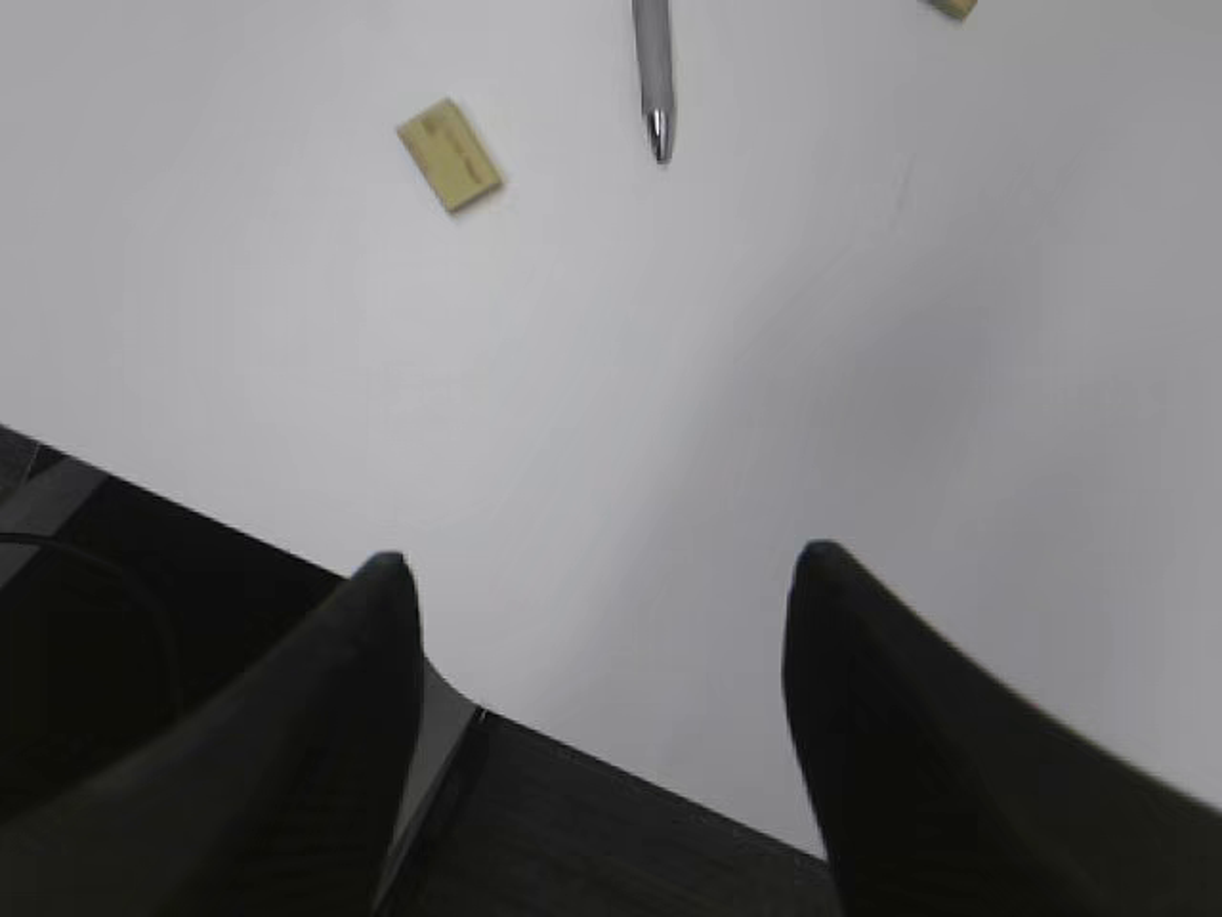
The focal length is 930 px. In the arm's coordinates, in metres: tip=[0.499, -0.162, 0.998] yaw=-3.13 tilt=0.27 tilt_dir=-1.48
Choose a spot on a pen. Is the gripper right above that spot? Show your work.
Pen: pixel (655, 27)
Where the gripper would land: (606, 399)
Error right in the picture ≈ 0.015 m
Error up in the picture ≈ 0.122 m
Picture right, in the arm's axes = (cos(yaw), sin(yaw)) = (cos(-3.13), sin(-3.13)) = (-1.000, -0.012)
Picture up, in the arm's axes = (-sin(yaw), cos(yaw)) = (0.012, -1.000)
Move = error right × picture right + error up × picture up = 0.015 × (-1.000, -0.012) + 0.122 × (0.012, -1.000) = (-0.014, -0.122) m
New position = tip + move = (0.499, -0.162) + (-0.014, -0.122) = (0.485, -0.284) m
Distance to move = √((-0.014)² + (-0.122)²) = 0.123 m
Lined up (within 0.02 m)? 0.123 ≥ 0.02, so no
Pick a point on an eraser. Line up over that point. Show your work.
Eraser: pixel (440, 138)
Where the gripper would land: (606, 399)
Error right in the picture ≈ -0.055 m
Error up in the picture ≈ 0.088 m
Picture right, in the arm's axes = (cos(yaw), sin(yaw)) = (cos(-3.13), sin(-3.13)) = (-1.000, -0.012)
Picture up, in the arm's axes = (-sin(yaw), cos(yaw)) = (0.012, -1.000)
Move = error right × picture right + error up × picture up = -0.055 × (-1.000, -0.012) + 0.088 × (0.012, -1.000) = (0.056, -0.087) m
New position = tip + move = (0.499, -0.162) + (0.056, -0.087) = (0.555, -0.249) m
Distance to move = √(0.056² + (-0.087)²) = 0.103 m
Lined up to begin with (within 0.02 m)? 0.103 ≥ 0.02, so no
